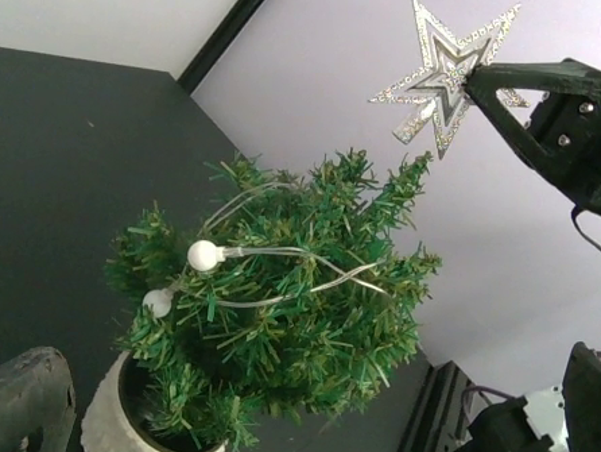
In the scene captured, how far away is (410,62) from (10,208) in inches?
26.12

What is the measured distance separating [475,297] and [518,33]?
44.8cm

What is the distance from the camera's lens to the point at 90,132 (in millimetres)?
681

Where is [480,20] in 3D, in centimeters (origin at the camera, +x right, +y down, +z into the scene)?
(29.6, -33.7, 84.1)

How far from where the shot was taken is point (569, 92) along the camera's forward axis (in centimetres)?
27.3

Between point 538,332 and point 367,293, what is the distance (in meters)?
0.706

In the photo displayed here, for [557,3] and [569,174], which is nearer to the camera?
[569,174]

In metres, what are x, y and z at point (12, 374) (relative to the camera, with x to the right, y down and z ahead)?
(-0.044, 0.022, 0.082)

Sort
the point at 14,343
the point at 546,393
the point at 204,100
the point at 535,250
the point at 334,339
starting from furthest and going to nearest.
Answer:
the point at 204,100 > the point at 535,250 > the point at 546,393 > the point at 14,343 > the point at 334,339

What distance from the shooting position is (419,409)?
2.514ft

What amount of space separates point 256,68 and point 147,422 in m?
0.774

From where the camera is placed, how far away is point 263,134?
102.7cm

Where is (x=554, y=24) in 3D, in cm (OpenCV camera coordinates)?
(39.9, -31.5, 79.6)

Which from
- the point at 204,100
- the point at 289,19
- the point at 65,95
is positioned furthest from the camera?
the point at 204,100

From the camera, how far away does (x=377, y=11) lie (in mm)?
903

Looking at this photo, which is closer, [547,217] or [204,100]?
[547,217]

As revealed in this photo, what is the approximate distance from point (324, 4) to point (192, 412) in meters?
0.825

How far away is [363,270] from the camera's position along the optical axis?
308 mm

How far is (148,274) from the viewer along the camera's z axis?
1.013 feet

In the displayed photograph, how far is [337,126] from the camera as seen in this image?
96.7cm

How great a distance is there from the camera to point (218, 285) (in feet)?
0.925

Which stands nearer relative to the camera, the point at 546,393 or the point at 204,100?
the point at 546,393

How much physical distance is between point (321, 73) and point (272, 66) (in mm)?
100
